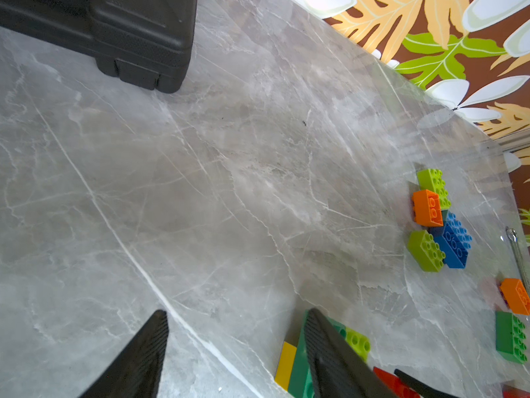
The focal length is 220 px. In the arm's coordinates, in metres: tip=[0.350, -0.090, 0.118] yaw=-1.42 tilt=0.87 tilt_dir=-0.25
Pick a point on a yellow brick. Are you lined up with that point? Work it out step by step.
Yellow brick: at (287, 357)
Where the gripper would land, going straight down: (183, 298)
Error right in the image ≈ 0.097 m
Error up in the image ≈ -0.050 m
Image right, in the arm's axes = (cos(yaw), sin(yaw)) = (cos(-1.42), sin(-1.42)) = (0.150, -0.989)
Image up, in the arm's axes = (-sin(yaw), cos(yaw)) = (0.989, 0.150)
Move = error right × image right + error up × image up = 0.097 × (0.150, -0.989) + (-0.050) × (0.989, 0.150) = (-0.035, -0.103) m
New position = tip + move = (0.350, -0.090) + (-0.035, -0.103) = (0.315, -0.193) m
Length of the move = √((-0.035)² + (-0.103)²) = 0.109 m
Lined up (within 0.02 m)? 0.109 ≥ 0.02, so no
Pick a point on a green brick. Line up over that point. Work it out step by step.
Green brick: at (428, 256)
Where the gripper would land, going straight down: (183, 298)
Error right in the image ≈ 0.337 m
Error up in the image ≈ 0.040 m
Image right, in the arm's axes = (cos(yaw), sin(yaw)) = (cos(-1.42), sin(-1.42)) = (0.150, -0.989)
Image up, in the arm's axes = (-sin(yaw), cos(yaw)) = (0.989, 0.150)
Move = error right × image right + error up × image up = 0.337 × (0.150, -0.989) + 0.040 × (0.989, 0.150) = (0.090, -0.327) m
New position = tip + move = (0.350, -0.090) + (0.090, -0.327) = (0.440, -0.417) m
Length of the move = √(0.090² + (-0.327)²) = 0.339 m
Lined up already (within 0.02 m)? 0.339 ≥ 0.02, so no
